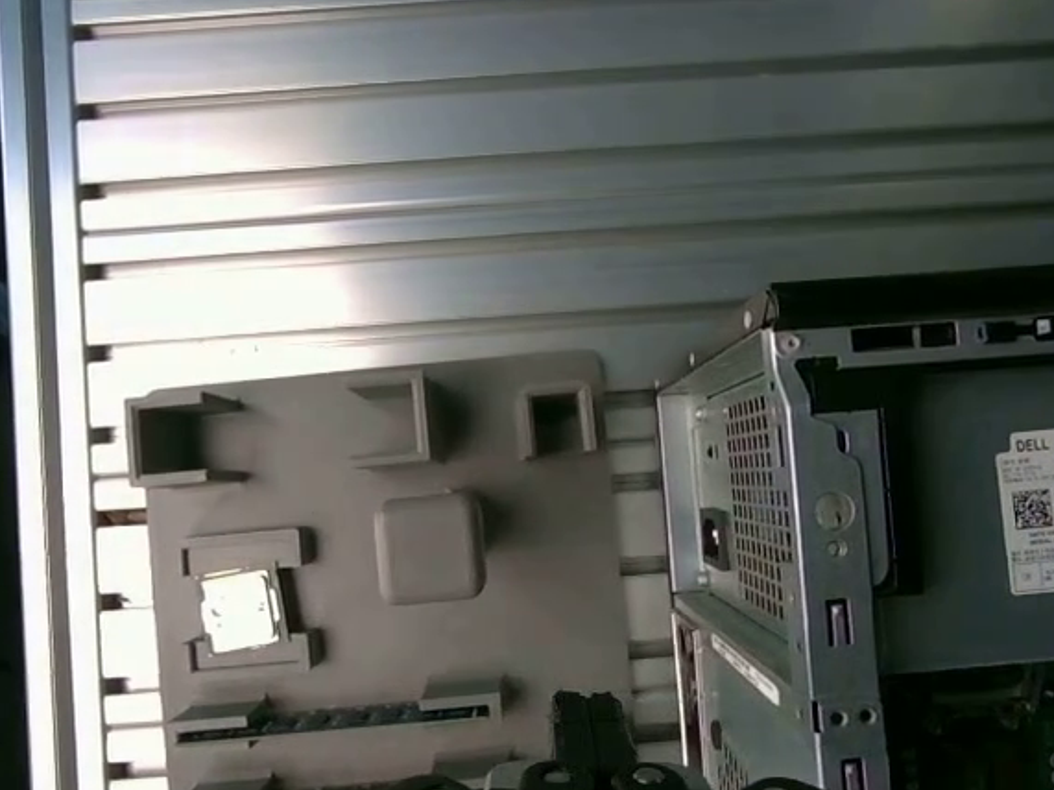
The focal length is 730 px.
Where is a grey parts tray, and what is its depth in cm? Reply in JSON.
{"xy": [414, 525], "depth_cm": 20.2}
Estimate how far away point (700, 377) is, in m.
0.28
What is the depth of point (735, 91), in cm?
35.8
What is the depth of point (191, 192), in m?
0.35
